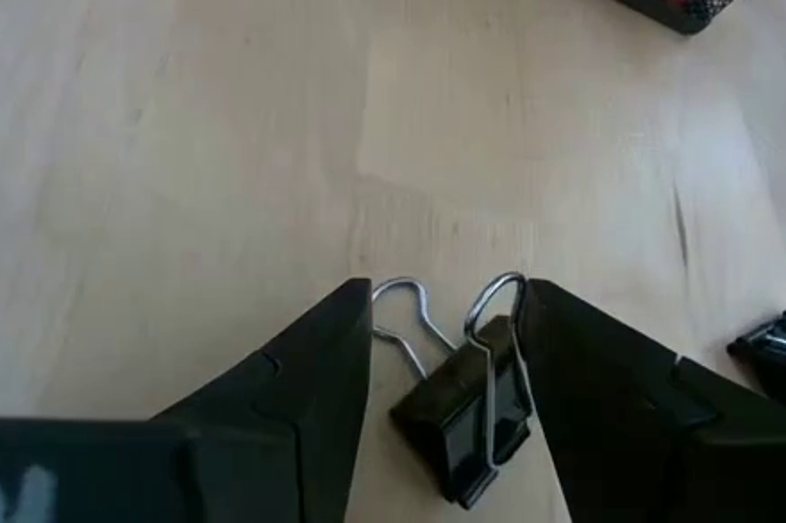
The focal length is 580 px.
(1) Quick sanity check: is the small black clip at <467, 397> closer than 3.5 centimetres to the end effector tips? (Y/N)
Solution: Y
